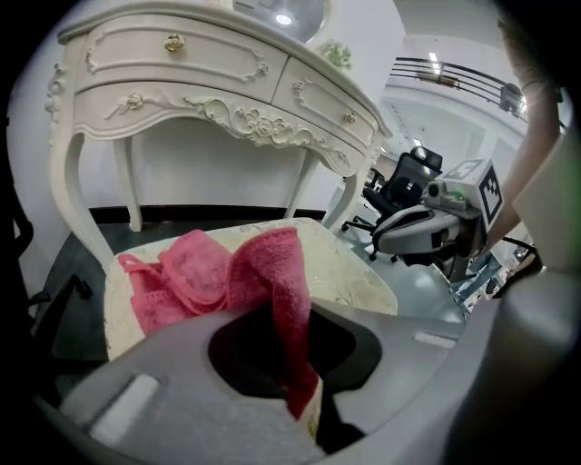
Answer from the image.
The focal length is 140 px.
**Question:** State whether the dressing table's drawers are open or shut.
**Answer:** Shut

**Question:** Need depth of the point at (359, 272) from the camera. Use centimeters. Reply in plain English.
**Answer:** Somewhere near 20 centimetres.

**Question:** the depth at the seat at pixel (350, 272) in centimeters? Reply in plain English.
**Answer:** 19 centimetres from the camera.

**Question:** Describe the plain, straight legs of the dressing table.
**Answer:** The dressing table's legs are actually curved, not straight.

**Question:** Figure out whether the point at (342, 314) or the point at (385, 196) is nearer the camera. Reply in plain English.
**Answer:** The point at (342, 314) is the nearer one.

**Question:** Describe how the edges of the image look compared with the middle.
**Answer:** The corners are black and the view is curved, as with a fisheye lens, while the middle is well lit.

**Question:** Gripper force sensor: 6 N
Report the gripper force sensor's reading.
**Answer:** The gripper force sensor reads 6 N.

